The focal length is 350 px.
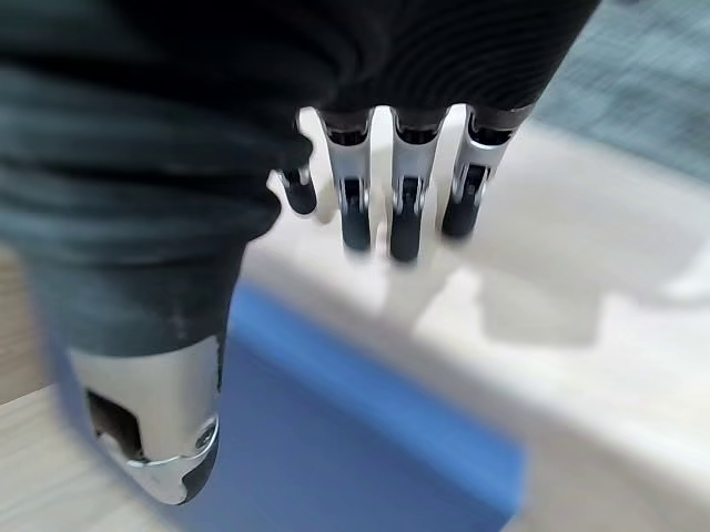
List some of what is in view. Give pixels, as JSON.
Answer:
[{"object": "blue folder", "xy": [334, 442]}]

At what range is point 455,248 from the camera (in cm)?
16.6

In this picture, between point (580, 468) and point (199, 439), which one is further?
point (580, 468)

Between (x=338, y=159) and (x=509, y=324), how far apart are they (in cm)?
10.7

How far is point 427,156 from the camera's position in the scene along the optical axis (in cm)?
12.0

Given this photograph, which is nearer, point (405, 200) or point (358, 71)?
point (358, 71)

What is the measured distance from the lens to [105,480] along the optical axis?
0.289 metres

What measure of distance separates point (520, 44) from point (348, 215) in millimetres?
90

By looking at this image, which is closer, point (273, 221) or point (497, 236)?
point (273, 221)

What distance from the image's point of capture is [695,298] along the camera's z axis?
134 mm

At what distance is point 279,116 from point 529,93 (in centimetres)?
5.7

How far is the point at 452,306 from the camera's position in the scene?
0.169 m

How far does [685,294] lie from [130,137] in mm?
188

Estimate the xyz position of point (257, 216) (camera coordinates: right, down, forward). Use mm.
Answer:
(-14, -12, 61)

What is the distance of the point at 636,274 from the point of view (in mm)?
141

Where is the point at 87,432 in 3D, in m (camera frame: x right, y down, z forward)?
(-0.220, 0.133, 0.309)

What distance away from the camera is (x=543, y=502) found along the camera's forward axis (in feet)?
0.503

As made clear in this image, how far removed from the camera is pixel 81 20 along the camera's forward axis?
1.41 inches
